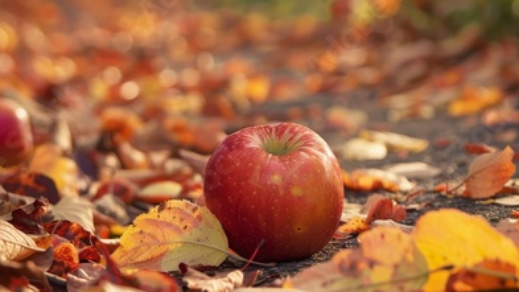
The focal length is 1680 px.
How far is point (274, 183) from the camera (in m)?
0.873
